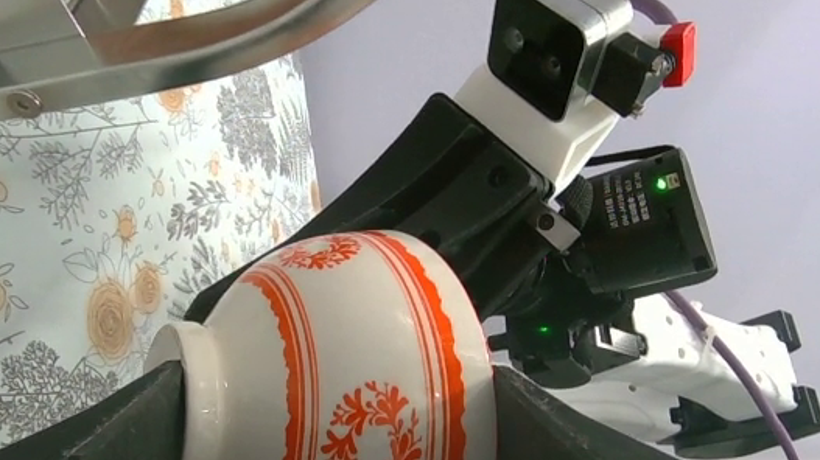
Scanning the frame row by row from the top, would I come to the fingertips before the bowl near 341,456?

yes

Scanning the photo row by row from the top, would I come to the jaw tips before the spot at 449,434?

yes

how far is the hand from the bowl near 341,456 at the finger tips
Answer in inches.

about 1.0 inches

